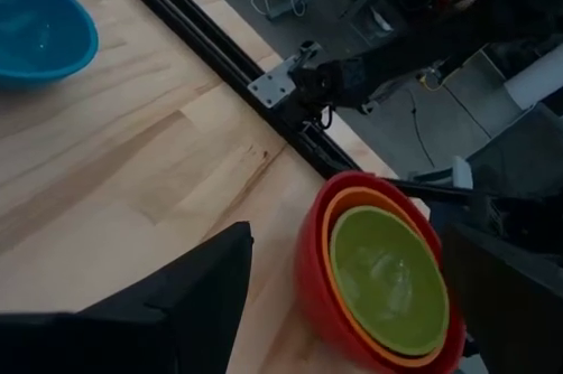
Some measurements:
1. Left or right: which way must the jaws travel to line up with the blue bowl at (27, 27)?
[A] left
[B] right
[A] left
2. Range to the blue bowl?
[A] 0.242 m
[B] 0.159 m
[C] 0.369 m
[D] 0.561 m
[C] 0.369 m
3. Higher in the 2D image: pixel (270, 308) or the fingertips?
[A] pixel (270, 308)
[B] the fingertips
[B] the fingertips
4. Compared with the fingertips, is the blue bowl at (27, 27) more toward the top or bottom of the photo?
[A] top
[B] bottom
[A] top
